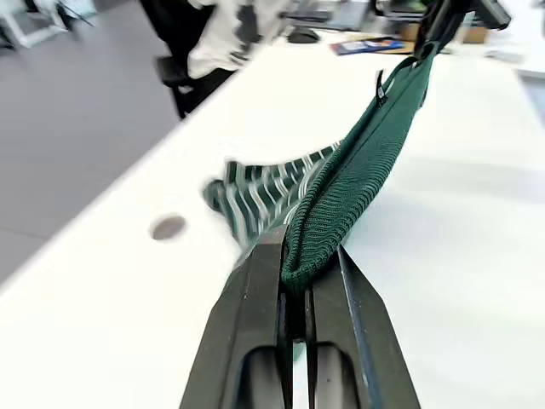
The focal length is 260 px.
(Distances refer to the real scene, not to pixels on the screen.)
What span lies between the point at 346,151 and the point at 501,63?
3.005ft

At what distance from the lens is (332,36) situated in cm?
89.5

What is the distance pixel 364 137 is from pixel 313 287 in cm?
7.2

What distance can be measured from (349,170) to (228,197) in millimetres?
327

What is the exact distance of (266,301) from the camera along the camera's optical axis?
0.192ft

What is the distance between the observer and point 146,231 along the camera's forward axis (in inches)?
15.88

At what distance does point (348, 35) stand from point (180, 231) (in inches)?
35.46

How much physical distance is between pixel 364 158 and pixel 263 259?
0.181ft

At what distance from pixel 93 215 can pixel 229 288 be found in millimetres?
475

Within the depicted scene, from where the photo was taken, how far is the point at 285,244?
7.7cm

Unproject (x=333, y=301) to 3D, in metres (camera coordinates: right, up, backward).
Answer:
(0.012, -0.019, -0.059)

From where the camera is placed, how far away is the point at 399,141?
10.6cm

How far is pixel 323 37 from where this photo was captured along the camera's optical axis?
2.942ft

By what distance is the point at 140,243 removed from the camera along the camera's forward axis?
39.1 cm

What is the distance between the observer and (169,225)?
40.6 cm

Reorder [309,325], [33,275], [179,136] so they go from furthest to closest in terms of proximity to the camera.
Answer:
[179,136] → [33,275] → [309,325]

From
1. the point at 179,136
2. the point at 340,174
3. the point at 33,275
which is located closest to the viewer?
the point at 340,174

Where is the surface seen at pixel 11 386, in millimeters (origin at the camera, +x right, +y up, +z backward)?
(-302, -187, -279)

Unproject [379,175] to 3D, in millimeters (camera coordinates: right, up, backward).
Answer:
(36, 16, -93)

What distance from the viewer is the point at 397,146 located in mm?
103

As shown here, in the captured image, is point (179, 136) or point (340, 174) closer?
point (340, 174)

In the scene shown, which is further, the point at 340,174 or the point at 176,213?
the point at 176,213

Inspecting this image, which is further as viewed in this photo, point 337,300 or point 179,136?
point 179,136
